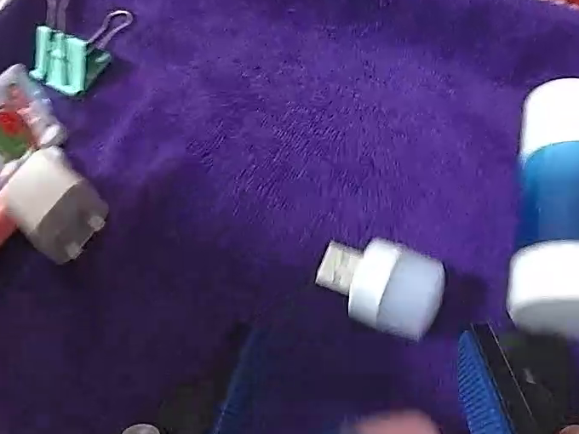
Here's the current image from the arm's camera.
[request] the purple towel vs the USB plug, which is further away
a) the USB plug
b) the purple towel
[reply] b)
